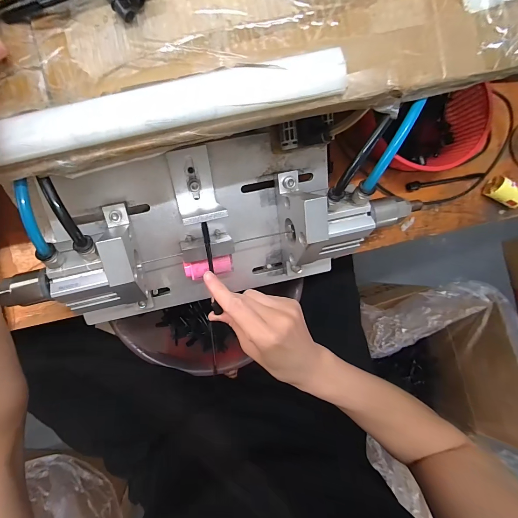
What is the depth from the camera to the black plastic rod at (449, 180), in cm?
35.7
